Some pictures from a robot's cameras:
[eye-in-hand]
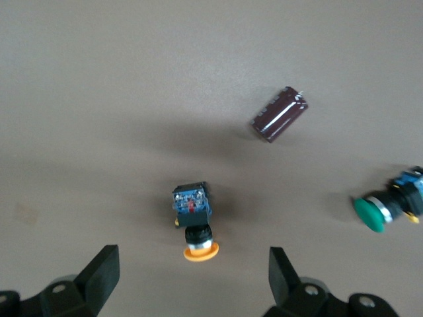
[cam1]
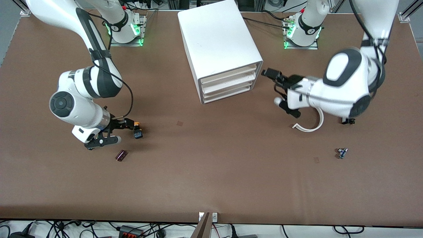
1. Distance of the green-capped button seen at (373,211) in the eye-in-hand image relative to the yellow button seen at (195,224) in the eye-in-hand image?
17.9 cm
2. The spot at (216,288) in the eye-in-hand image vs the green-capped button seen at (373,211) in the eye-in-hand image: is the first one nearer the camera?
Nope
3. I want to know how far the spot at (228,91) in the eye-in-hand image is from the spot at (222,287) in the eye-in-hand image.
23.0 cm
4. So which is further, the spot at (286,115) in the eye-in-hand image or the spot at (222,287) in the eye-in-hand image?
The spot at (222,287) in the eye-in-hand image
